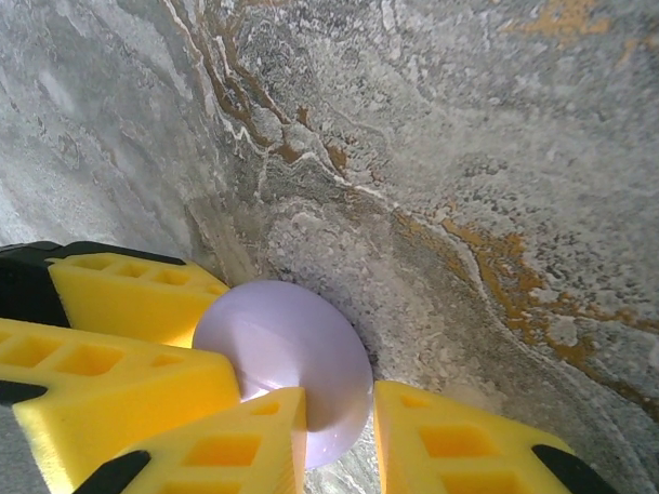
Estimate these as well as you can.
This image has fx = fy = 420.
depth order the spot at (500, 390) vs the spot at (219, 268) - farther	The spot at (219, 268).
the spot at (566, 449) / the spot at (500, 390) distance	2.1 cm.
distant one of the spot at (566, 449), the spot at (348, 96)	The spot at (348, 96).
